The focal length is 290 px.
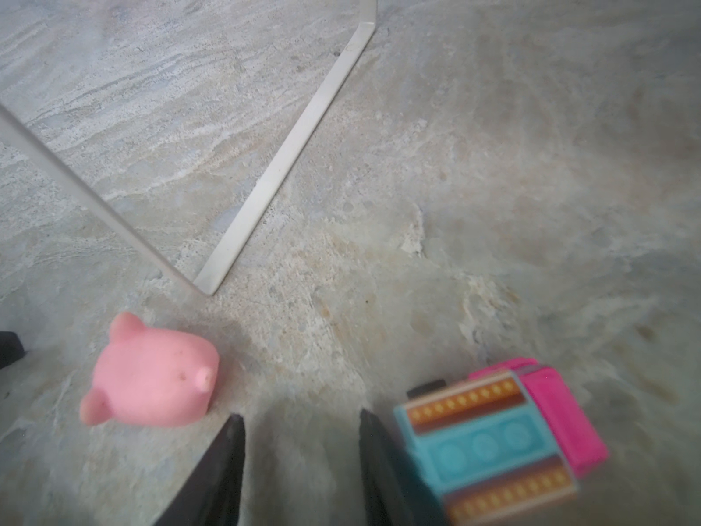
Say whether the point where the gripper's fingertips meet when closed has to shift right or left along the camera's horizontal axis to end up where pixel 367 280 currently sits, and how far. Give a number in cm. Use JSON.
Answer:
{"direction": "right", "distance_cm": 2.3}

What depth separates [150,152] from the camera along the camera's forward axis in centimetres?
16.4

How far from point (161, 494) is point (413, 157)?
0.168 meters

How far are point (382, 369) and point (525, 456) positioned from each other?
0.156ft

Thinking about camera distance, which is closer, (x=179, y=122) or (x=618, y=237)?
(x=618, y=237)

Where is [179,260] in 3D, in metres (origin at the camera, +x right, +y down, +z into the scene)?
(-0.083, -0.001, 0.131)

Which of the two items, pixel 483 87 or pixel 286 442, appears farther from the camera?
pixel 483 87

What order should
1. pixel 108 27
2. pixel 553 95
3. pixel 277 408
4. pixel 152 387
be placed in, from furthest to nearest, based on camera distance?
pixel 108 27 > pixel 553 95 > pixel 277 408 > pixel 152 387

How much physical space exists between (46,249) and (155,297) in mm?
79

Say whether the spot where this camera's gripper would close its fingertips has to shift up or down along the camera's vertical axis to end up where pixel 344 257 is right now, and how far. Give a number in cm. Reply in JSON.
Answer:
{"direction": "up", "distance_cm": 5.2}

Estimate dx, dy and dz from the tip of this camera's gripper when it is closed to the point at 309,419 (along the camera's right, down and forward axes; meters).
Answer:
(0.002, 0.001, 0.010)

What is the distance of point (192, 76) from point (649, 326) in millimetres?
270

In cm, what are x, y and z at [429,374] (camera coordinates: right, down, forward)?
(2.7, 3.7, 11.0)

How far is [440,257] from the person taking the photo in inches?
5.14

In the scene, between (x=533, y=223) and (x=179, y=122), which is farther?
(x=179, y=122)

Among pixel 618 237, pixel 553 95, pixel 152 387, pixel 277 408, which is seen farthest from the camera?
pixel 553 95

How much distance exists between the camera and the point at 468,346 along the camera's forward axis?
115mm

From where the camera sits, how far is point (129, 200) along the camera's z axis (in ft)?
0.487

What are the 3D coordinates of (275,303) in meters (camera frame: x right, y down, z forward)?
(-0.032, 0.016, 0.122)

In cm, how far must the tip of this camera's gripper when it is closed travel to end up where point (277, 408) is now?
1.5

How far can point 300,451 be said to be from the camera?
9.9 cm

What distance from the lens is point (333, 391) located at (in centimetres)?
10.7

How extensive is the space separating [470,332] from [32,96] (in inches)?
13.59

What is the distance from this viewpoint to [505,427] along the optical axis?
2.88 inches

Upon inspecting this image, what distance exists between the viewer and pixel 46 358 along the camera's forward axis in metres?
0.110

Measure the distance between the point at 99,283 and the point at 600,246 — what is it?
21.7 cm

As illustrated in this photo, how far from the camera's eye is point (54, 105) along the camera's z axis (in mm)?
192
